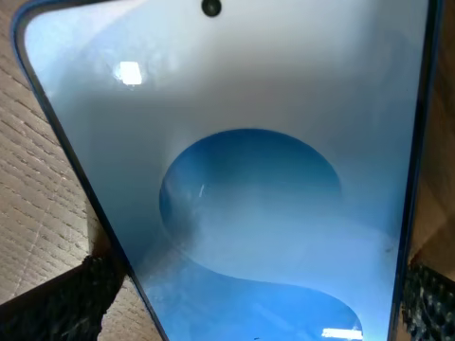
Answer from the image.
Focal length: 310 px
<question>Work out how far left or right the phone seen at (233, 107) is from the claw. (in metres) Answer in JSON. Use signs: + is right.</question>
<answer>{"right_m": -0.004}</answer>
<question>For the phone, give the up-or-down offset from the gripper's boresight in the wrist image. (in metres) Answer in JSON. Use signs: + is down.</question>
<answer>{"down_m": -0.056}</answer>
